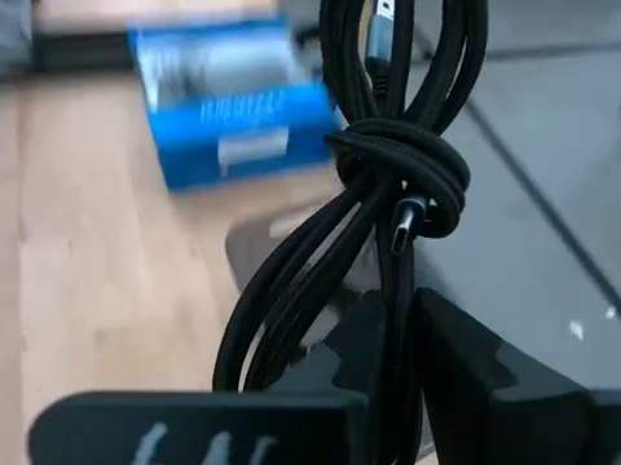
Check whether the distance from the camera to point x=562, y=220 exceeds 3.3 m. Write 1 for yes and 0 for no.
0
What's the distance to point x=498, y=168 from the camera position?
Measured from the camera, point x=498, y=168 is 1.76 m away.
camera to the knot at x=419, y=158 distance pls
The distance between the camera and the knot at x=419, y=158 comes out to 0.09 m.
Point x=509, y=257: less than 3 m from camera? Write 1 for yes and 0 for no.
1
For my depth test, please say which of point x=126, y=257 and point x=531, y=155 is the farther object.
Of point x=126, y=257 and point x=531, y=155, the one with the larger depth is point x=531, y=155.
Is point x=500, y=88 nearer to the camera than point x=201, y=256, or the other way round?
In the comparison between point x=201, y=256 and point x=500, y=88, the closer to the camera is point x=201, y=256.
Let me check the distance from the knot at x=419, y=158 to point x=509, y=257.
The distance of the knot at x=419, y=158 from point x=509, y=257 is about 1.58 m.
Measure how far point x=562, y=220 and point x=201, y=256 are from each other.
The distance from point x=562, y=220 to point x=201, y=256 is 1.69 m.
